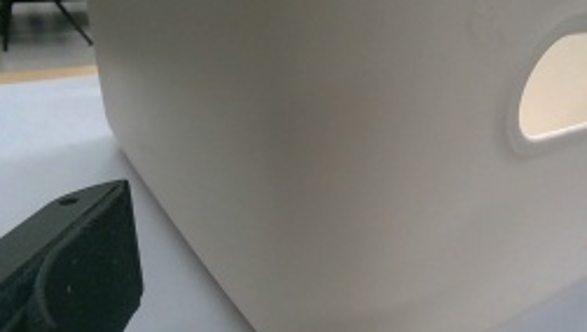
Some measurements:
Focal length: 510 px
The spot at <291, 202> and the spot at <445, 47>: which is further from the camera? spot at <291, 202>
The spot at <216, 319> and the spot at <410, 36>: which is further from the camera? spot at <216, 319>
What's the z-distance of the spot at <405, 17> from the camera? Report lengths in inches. 4.1
